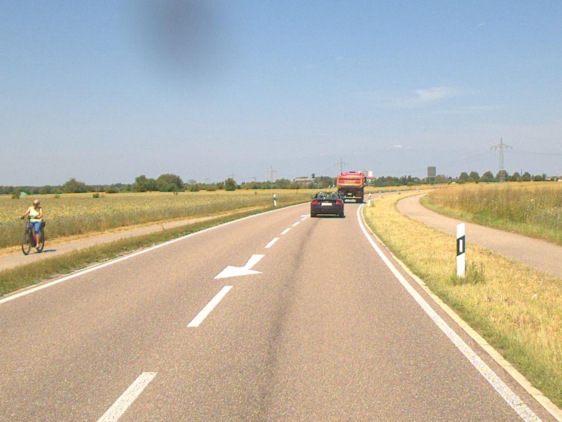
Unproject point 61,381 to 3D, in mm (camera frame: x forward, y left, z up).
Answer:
(6519, 1722, -1279)

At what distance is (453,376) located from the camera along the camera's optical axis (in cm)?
671

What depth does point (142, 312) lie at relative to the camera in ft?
32.7

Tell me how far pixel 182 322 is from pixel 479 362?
354 centimetres

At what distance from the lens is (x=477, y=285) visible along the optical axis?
471 inches

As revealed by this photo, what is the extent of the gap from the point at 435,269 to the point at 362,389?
27.4ft

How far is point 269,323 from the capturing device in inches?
364

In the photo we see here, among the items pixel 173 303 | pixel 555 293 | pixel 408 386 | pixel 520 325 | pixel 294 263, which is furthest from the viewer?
pixel 294 263

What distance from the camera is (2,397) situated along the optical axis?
610cm

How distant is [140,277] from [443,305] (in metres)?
5.44

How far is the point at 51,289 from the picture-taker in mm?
12083

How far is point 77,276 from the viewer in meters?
14.0

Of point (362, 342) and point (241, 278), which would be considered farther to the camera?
point (241, 278)

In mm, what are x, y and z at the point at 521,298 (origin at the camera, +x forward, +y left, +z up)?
(10788, -3250, -1130)

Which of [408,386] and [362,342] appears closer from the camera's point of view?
[408,386]

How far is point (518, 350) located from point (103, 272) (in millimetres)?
8858

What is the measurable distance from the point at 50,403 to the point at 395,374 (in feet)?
8.87

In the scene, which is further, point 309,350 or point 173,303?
point 173,303

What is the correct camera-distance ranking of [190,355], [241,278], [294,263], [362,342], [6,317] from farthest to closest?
[294,263], [241,278], [6,317], [362,342], [190,355]

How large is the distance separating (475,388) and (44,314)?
18.5ft

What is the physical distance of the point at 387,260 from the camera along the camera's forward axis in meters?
17.2

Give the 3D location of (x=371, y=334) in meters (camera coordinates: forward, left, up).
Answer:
(8.52, -0.95, -1.24)

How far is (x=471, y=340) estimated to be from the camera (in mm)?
8291
